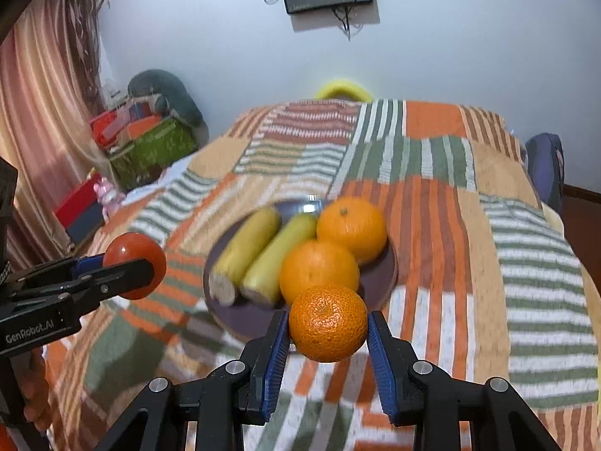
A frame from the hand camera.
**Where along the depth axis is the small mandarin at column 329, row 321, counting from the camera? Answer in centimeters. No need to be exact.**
10

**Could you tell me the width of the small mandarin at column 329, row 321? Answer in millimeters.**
34

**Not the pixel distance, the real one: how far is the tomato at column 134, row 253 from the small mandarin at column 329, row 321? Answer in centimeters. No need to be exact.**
13

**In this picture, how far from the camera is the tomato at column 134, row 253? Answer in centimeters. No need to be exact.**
14

